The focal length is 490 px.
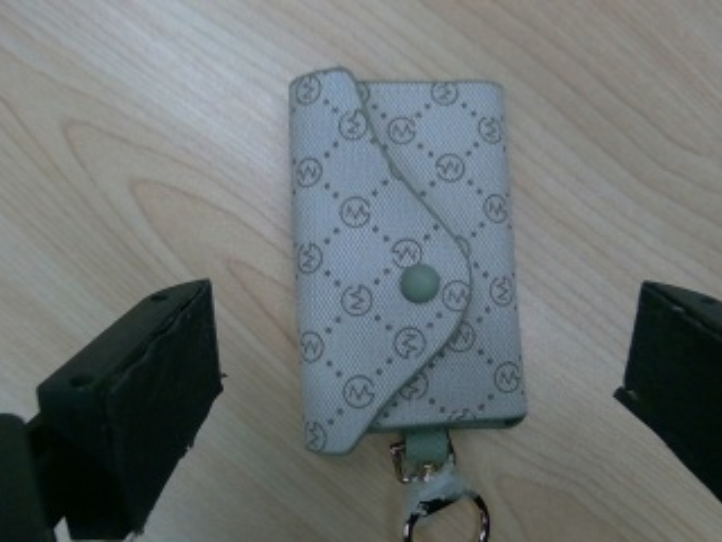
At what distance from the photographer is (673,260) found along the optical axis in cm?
16.1

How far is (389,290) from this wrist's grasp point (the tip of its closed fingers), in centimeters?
2.1

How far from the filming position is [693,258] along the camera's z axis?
0.528 feet

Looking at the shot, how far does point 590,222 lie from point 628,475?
0.271 feet

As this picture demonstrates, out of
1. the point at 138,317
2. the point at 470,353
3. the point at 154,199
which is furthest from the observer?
the point at 154,199

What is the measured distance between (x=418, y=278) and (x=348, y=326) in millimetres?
23

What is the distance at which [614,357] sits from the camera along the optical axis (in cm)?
15.7

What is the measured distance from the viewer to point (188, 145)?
15.7 centimetres

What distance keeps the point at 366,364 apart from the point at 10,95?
0.139 metres

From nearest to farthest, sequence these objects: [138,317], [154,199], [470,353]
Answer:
[138,317] < [470,353] < [154,199]

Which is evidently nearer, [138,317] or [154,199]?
[138,317]

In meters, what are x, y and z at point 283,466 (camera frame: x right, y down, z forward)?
(-0.024, 0.060, 0.151)

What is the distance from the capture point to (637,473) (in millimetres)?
154

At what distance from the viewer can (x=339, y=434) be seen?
0.424ft

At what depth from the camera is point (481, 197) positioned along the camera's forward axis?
0.141m

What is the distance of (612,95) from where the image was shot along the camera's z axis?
0.539 ft

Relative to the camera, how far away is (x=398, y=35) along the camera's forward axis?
0.533ft

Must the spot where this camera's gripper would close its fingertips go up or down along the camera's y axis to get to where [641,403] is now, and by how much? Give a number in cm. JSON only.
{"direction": "down", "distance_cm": 1.7}

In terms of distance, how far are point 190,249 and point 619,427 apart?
14.8cm

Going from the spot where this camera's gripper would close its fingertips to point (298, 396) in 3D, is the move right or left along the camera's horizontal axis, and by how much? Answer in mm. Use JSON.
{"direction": "left", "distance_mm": 32}

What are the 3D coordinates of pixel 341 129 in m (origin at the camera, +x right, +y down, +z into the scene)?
(-0.005, -0.039, 0.137)

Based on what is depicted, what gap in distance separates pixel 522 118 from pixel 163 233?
12.2 centimetres

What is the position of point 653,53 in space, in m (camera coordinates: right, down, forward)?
(0.102, -0.076, 0.166)

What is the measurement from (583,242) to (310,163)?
9.3 cm

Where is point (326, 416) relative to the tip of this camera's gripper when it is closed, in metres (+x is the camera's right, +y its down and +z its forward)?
(-0.022, 0.032, 0.019)

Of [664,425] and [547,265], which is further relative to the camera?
[547,265]
